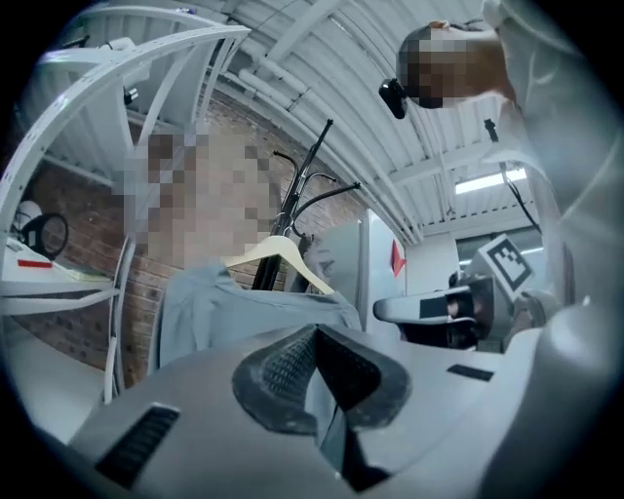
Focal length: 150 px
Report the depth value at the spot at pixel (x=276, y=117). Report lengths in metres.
1.053
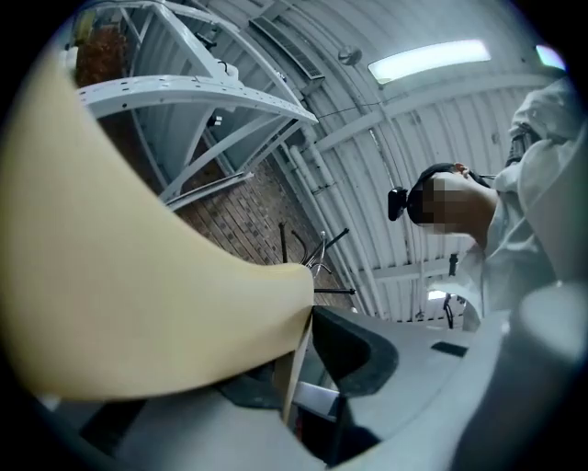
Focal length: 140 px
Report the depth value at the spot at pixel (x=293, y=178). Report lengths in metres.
1.553
